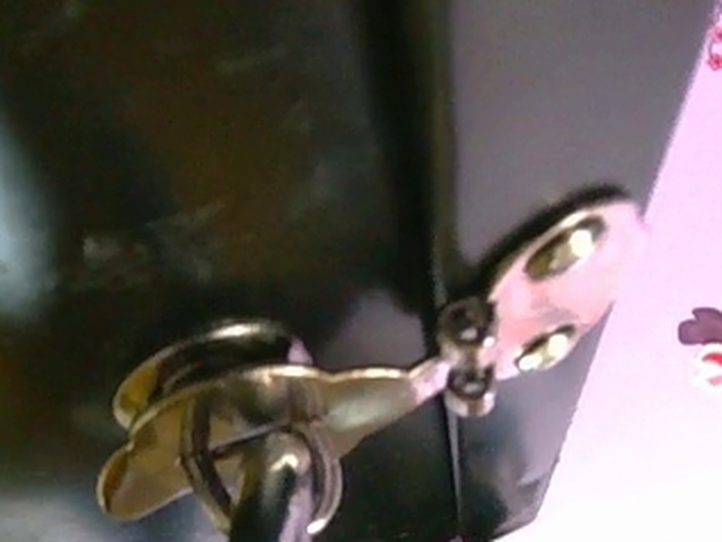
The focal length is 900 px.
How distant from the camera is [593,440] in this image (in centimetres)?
61.3

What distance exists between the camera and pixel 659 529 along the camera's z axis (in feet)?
1.951

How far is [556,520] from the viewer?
602 mm

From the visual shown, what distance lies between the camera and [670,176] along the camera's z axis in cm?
65.2

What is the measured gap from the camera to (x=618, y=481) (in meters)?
0.605

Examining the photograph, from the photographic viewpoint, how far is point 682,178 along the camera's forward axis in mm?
650

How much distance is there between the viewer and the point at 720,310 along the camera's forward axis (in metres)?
0.626

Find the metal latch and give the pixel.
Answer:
[431, 388]

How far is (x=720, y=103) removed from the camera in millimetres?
660
